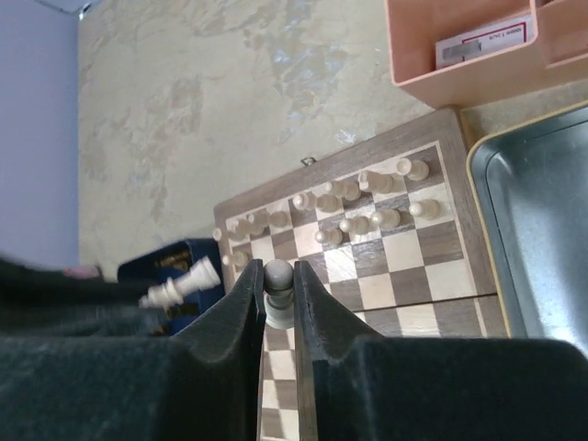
A string stretched from the spot at (96, 60) to the spot at (91, 152) would measure 17.1 centimeters.
From the viewpoint of this photo, the spot at (23, 138) is 73.0 centimeters away.
A string stretched from the spot at (23, 138) to the spot at (136, 275) would measure 39.8 centimeters.
Looking through the camera, the spot at (489, 40) is about 29.6 centimeters away.
The spot at (477, 197) appears at a camera distance of 26.2 centimeters.
Measured in 3D, the distance from the spot at (477, 197) to the spot at (489, 40) is 12.5 centimeters.
